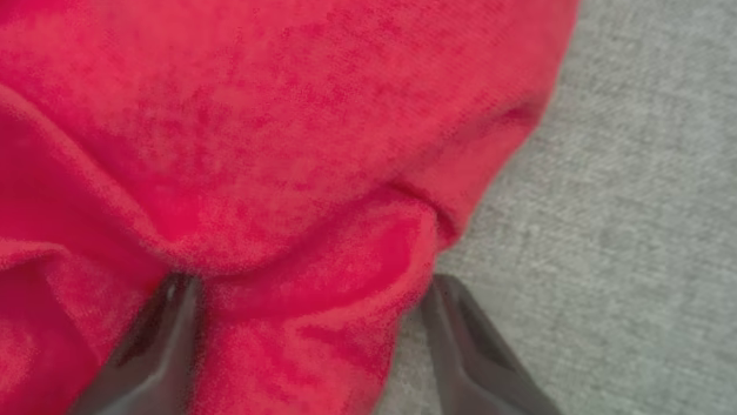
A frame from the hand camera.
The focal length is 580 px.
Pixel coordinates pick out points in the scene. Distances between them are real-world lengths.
Measured point to point, the spot at (545,336) and the spot at (557,49) are 49 mm apart.
The spot at (557,49) appears at a camera distance of 106 mm.
Relative to the camera, the spot at (687,289) sits at a depth of 100 mm.
The spot at (320,396) and the spot at (473,279) sit about 32 mm from each other.
Along the camera's viewing axis, the spot at (473,279) is 101 mm out.
Along the camera's viewing axis, the spot at (320,396) is 93 mm out.
The spot at (645,91) is at a depth of 111 mm.
The camera depth at the spot at (545,336) is 98 mm.
